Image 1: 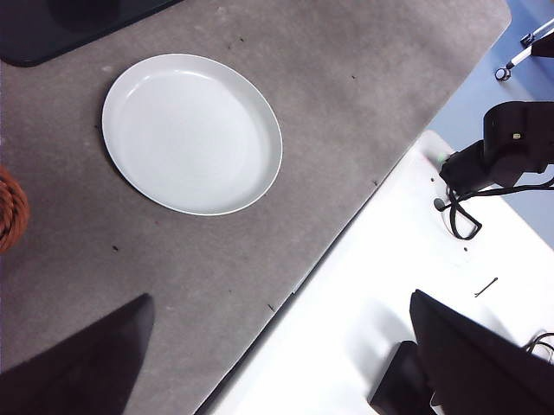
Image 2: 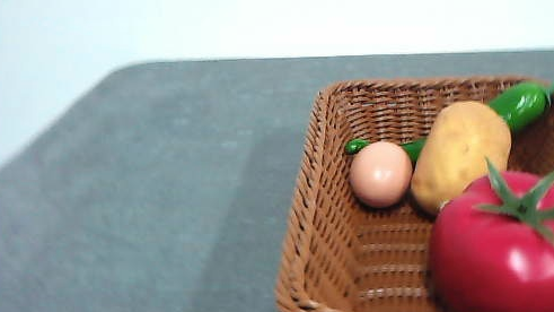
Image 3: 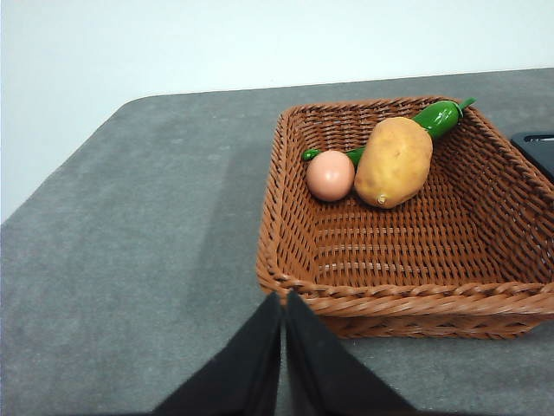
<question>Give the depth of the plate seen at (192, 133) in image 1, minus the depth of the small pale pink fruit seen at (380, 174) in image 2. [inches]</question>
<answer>3.3 inches</answer>
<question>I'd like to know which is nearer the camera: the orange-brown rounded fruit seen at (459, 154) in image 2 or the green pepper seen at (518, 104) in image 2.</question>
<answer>the orange-brown rounded fruit</answer>
